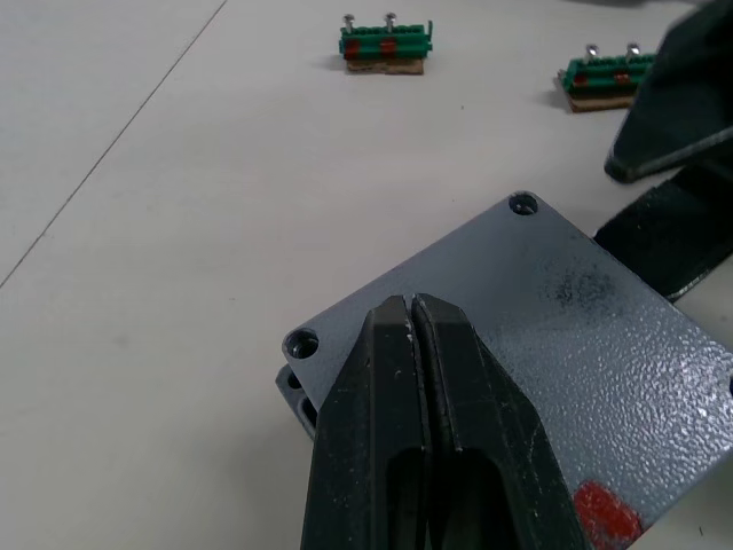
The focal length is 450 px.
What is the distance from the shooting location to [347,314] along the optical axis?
4.34 inches

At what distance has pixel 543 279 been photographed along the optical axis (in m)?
0.11

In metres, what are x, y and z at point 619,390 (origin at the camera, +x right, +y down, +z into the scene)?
(0.053, 0.025, 0.095)

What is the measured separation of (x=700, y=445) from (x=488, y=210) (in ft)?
0.23

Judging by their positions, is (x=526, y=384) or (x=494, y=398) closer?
(x=494, y=398)

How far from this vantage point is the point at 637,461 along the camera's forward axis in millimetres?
88

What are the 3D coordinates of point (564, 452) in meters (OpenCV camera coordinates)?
(0.039, 0.035, 0.089)

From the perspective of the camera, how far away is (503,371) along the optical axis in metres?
0.07

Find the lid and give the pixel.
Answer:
(537, 308)

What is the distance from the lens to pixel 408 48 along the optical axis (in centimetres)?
23.9

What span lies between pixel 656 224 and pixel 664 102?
0.04 meters

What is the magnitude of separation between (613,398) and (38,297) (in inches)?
7.88

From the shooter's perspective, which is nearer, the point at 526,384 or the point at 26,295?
the point at 526,384

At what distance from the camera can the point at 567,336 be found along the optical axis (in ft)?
0.34

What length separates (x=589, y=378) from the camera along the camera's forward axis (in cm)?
9.7

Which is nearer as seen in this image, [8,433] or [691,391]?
[691,391]

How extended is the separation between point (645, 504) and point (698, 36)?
96mm

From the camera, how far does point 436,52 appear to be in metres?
0.25
